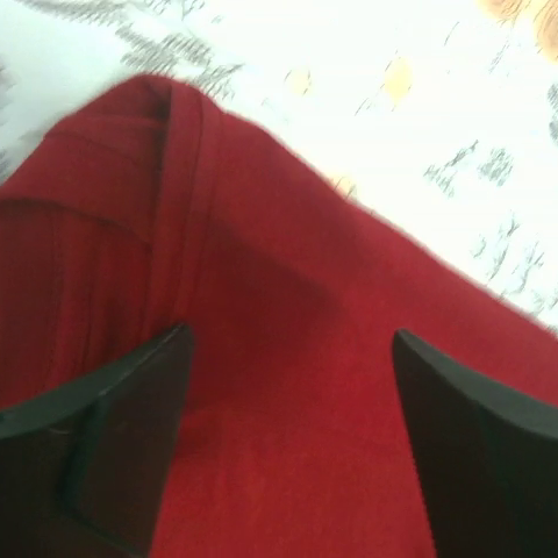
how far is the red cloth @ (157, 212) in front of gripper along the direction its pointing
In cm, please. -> 2.1 cm
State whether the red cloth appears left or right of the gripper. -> Left
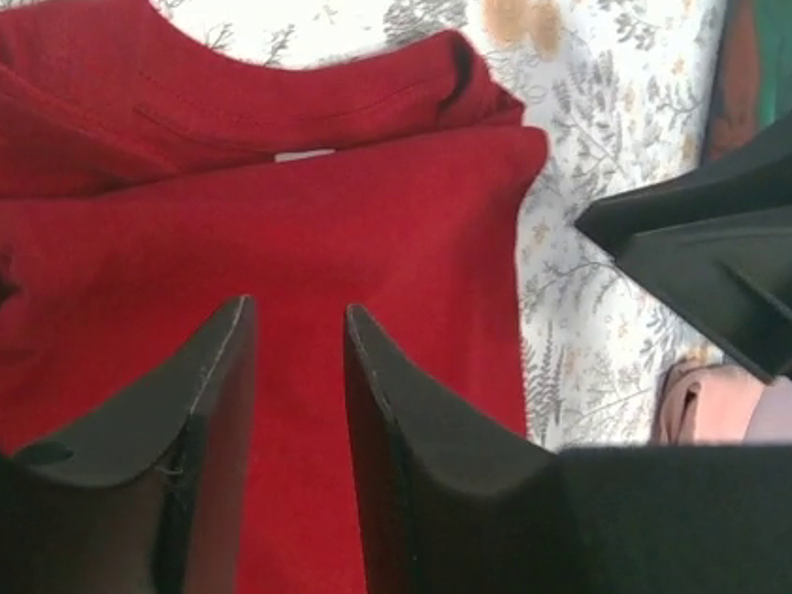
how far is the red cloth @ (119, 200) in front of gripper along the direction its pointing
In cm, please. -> 3.7 cm
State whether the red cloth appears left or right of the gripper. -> Left
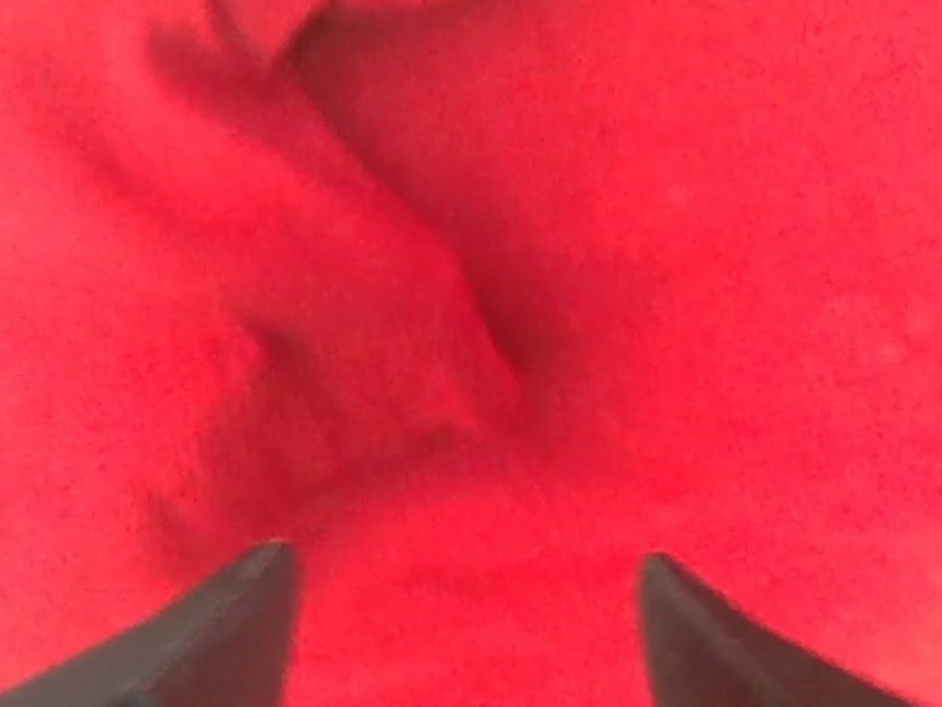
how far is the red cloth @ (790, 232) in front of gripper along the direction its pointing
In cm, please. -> 4.6 cm
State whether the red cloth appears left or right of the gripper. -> Right
